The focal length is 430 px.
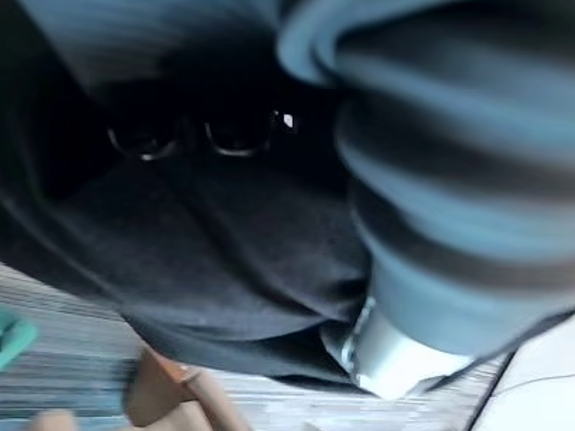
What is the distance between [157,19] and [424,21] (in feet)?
0.18

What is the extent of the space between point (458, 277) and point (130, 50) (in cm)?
8.3

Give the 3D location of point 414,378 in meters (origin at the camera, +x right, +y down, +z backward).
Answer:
(0.035, 0.044, -0.113)

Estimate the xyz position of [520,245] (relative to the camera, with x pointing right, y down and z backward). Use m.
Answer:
(0.040, 0.005, -0.074)

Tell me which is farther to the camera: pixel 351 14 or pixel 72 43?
pixel 72 43

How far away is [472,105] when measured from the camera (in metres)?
0.06

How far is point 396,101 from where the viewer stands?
2.80 inches

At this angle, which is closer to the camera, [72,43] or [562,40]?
[562,40]

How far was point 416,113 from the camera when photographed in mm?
70

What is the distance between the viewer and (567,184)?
0.222 ft

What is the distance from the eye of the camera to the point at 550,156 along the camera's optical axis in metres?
0.07

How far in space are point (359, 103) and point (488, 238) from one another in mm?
32

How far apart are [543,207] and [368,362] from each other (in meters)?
0.07

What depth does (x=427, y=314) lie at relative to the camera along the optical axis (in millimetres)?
91

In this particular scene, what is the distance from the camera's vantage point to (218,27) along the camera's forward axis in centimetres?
9.2

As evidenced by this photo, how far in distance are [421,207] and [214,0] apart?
56mm

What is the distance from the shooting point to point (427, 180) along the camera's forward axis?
7.0cm

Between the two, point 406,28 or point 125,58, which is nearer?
point 406,28

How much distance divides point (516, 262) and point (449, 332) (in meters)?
0.02

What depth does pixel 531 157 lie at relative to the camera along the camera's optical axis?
0.220 ft

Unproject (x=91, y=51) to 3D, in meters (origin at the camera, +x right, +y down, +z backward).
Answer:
(-0.044, -0.036, -0.099)
